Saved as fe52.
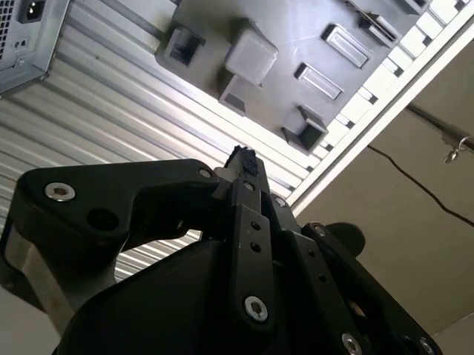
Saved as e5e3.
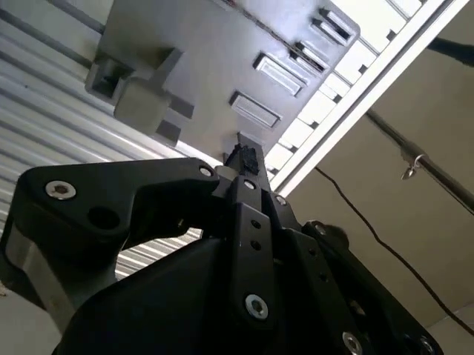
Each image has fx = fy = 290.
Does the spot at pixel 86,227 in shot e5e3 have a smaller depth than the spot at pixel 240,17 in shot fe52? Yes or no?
Yes
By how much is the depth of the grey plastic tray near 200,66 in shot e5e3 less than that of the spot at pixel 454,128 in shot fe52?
196 millimetres
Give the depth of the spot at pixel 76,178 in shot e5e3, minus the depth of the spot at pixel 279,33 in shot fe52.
-230 millimetres
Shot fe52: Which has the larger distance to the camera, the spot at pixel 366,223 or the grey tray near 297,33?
The spot at pixel 366,223
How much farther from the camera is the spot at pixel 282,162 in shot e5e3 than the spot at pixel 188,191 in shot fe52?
281 millimetres
